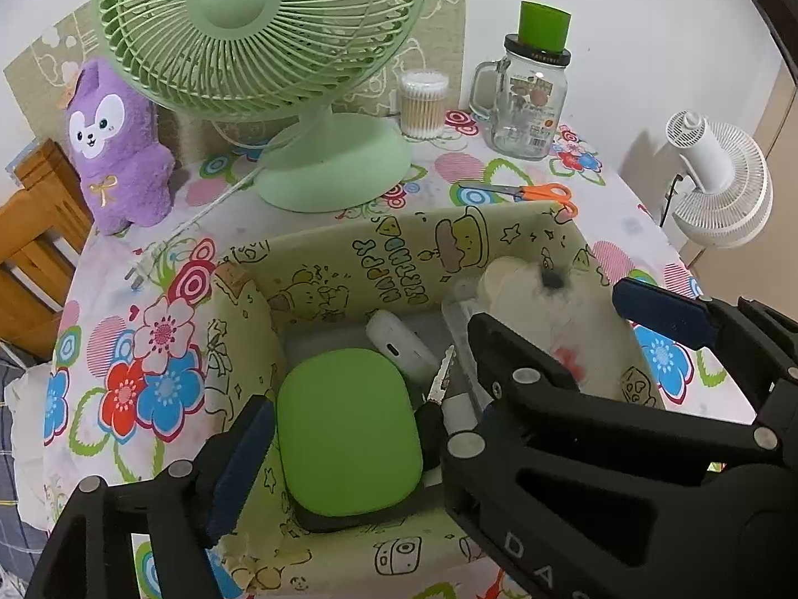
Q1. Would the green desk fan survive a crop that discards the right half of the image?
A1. yes

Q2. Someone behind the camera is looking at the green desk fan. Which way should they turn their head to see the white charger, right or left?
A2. right

